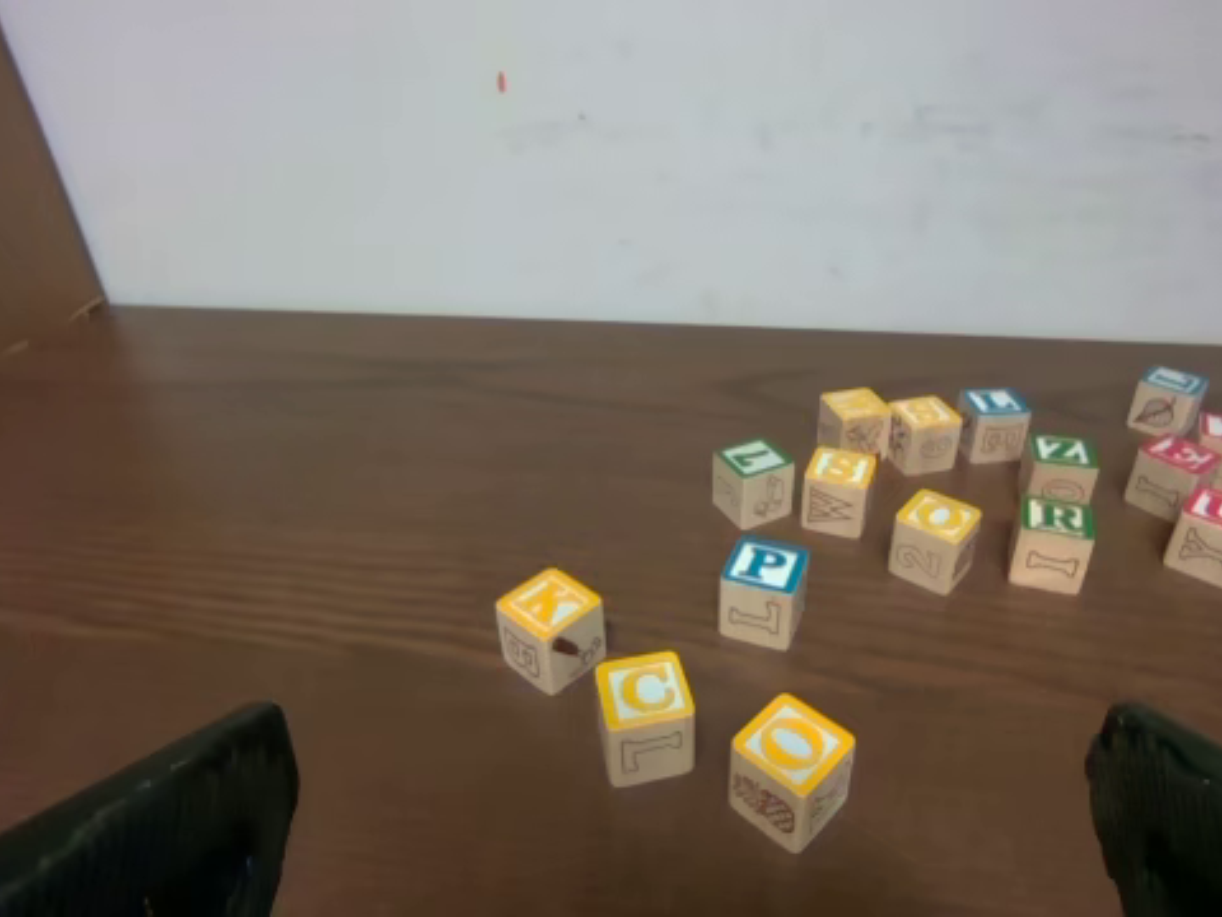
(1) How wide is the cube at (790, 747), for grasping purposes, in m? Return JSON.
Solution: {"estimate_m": 0.040}
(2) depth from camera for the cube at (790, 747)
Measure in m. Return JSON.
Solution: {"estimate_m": 0.259}
